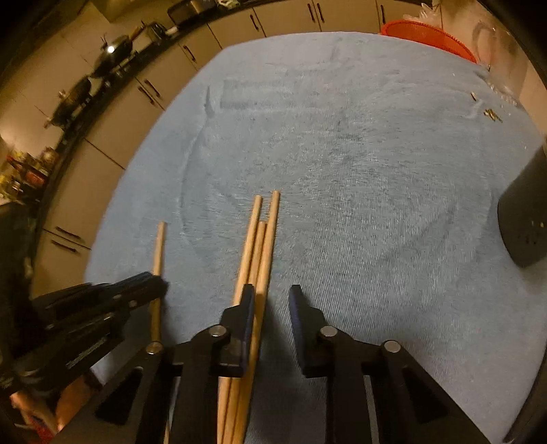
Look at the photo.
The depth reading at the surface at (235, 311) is 0.097 m.
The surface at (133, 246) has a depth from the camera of 0.196 m.
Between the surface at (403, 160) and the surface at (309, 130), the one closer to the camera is the surface at (403, 160).
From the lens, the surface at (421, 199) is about 0.124 m away.
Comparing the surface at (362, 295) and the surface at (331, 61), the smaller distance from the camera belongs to the surface at (362, 295).
